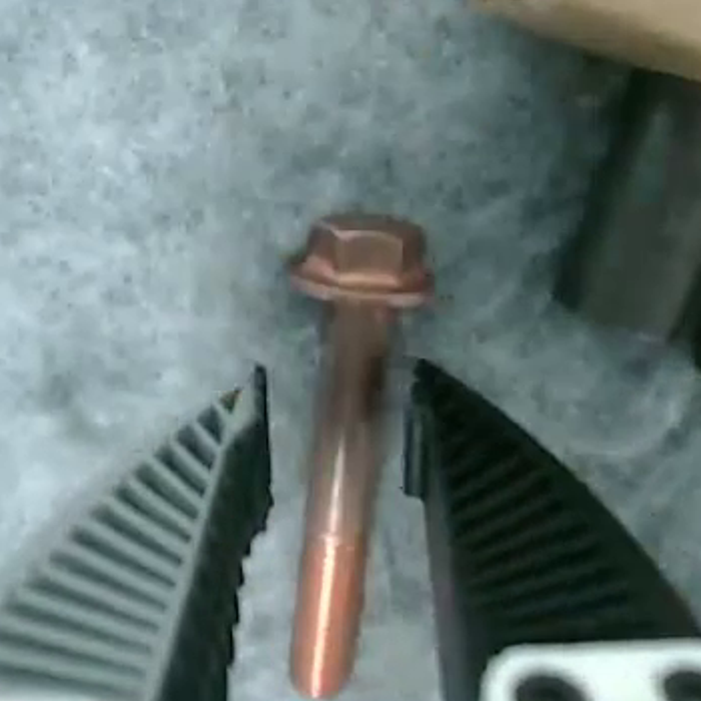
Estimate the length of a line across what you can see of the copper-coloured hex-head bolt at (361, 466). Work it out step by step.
Real size: about 6.3 cm
Edge pixels: (361, 215), (361, 611)
Size in the image = 611 - 215 = 396 px
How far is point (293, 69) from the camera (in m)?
0.134
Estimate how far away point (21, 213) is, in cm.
13.6
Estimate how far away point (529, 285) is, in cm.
14.0
